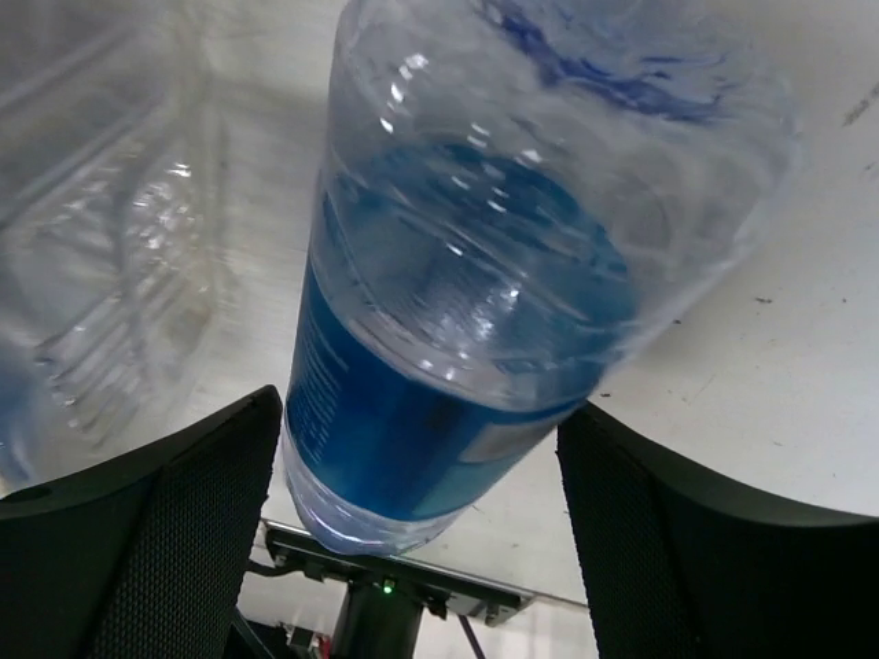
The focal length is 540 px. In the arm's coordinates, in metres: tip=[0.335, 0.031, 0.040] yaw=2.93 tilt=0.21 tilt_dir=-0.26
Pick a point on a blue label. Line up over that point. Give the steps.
Blue label: pixel (409, 452)
Where the gripper would land: (416, 397)
Offset right in the image ≈ 0.007 m
Offset up in the image ≈ 0.024 m, ignoring height (the point only appears below the landing spot because of the viewpoint)
Image right, in the arm's axes = (cos(yaw), sin(yaw)) = (cos(2.93), sin(2.93)) = (-0.978, 0.210)
Image up, in the arm's axes = (-sin(yaw), cos(yaw)) = (-0.210, -0.978)
Move = offset right × image right + offset up × image up = 0.007 × (-0.978, 0.210) + 0.024 × (-0.210, -0.978) = (-0.012, -0.022) m
New position = tip + move = (0.335, 0.031) + (-0.012, -0.022) = (0.323, 0.009) m
Distance to move = √((-0.012)² + (-0.022)²) = 0.025 m
Lined up to begin with (within 0.02 m)? 0.025 ≥ 0.02, so no
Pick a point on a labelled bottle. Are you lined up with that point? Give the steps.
Labelled bottle: pixel (547, 172)
Where the gripper would land: (416, 397)
Offset right in the image ≈ 0.025 m
Offset up in the image ≈ 0.065 m
Image right, in the arm's axes = (cos(yaw), sin(yaw)) = (cos(2.93), sin(2.93)) = (-0.978, 0.210)
Image up, in the arm's axes = (-sin(yaw), cos(yaw)) = (-0.210, -0.978)
Move = offset right × image right + offset up × image up = 0.025 × (-0.978, 0.210) + 0.065 × (-0.210, -0.978) = (-0.038, -0.058) m
New position = tip + move = (0.335, 0.031) + (-0.038, -0.058) = (0.297, -0.027) m
Distance to move = √((-0.038)² + (-0.058)²) = 0.069 m
Lined up (within 0.02 m)? 0.069 ≥ 0.02, so no
